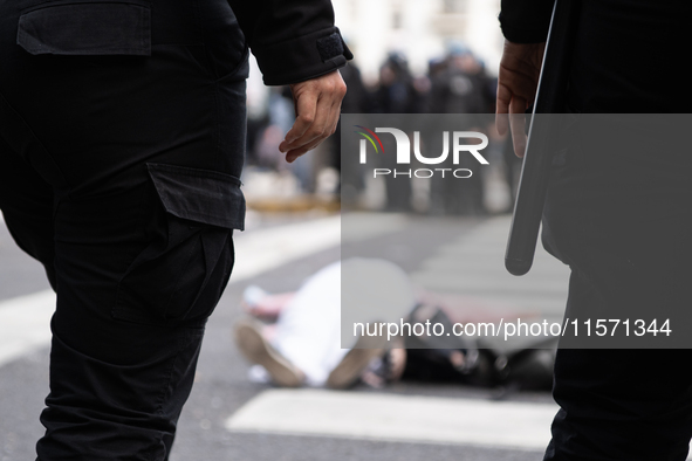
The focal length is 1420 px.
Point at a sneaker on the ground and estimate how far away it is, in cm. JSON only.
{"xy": [266, 355], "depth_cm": 430.1}
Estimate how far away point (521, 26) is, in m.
2.764
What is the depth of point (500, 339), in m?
4.319
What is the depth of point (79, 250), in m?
2.685
